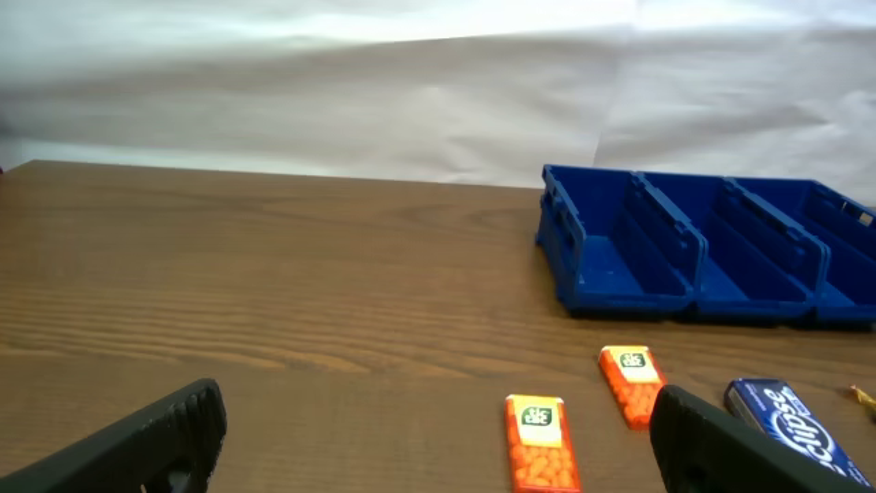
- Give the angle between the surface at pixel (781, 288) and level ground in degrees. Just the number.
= 85
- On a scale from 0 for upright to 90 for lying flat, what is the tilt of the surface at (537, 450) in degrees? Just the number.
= 86
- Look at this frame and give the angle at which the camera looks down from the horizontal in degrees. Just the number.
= 31
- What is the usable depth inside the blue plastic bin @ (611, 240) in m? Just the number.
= 0.08
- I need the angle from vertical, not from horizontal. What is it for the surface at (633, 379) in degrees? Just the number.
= 84
